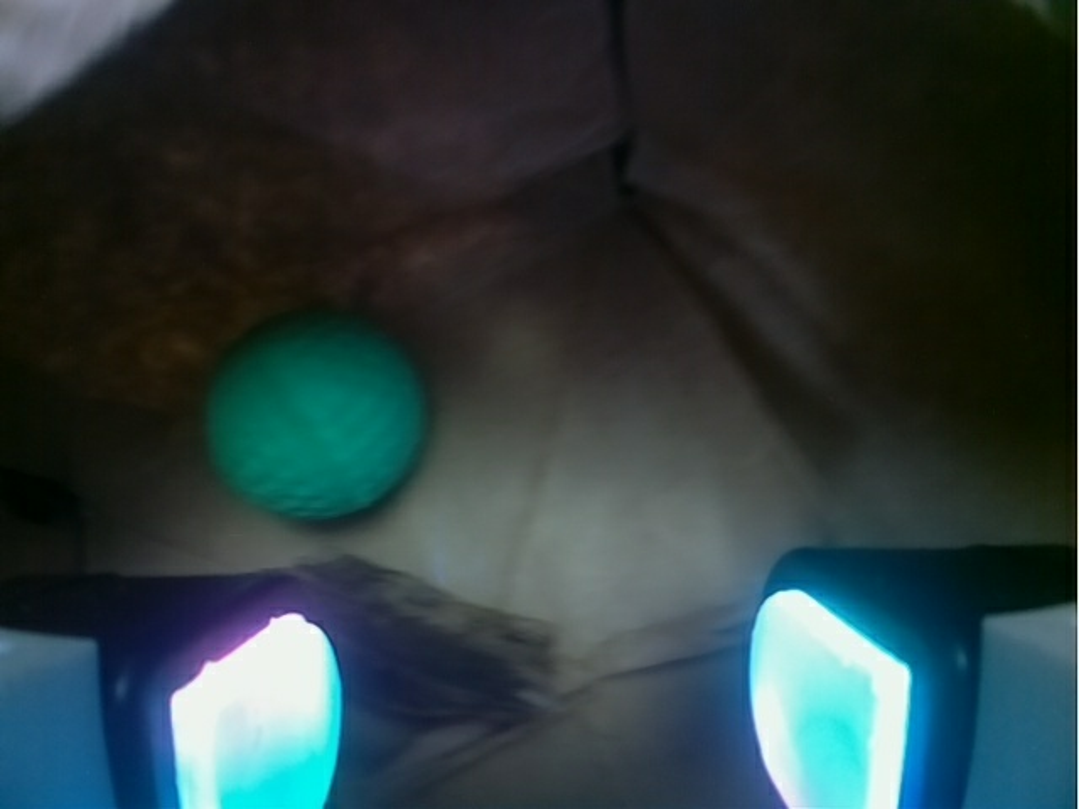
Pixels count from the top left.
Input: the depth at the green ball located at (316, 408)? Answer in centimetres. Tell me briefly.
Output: The estimated depth of the green ball located at (316, 408) from the camera is 9.2 centimetres.
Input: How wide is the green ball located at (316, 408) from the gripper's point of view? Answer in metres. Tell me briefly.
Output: The real-world width of the green ball located at (316, 408) is close to 0.039 metres.
